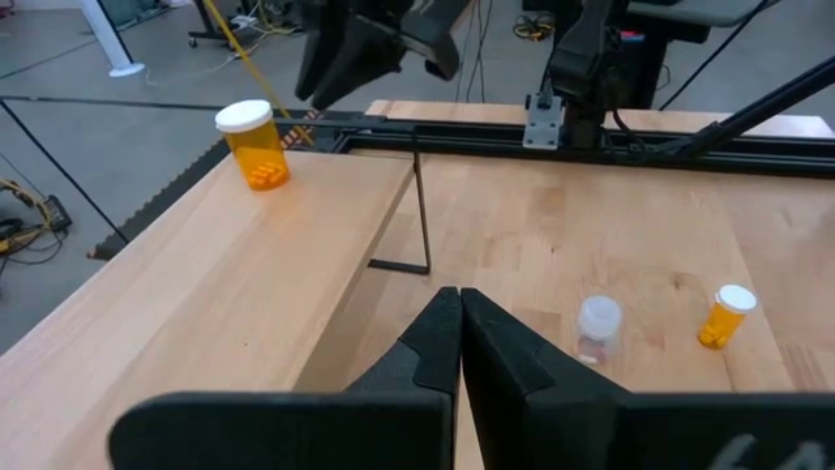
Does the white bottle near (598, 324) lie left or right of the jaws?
Right, I think.

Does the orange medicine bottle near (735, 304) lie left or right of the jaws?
Right, I think.

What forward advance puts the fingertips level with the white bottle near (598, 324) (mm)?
Looks like 209 millimetres.

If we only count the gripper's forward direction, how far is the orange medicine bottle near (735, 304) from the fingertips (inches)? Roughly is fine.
8 inches or so.

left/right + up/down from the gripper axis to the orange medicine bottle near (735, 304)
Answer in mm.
It's 245 millimetres to the right and 111 millimetres down in the gripper's frame.

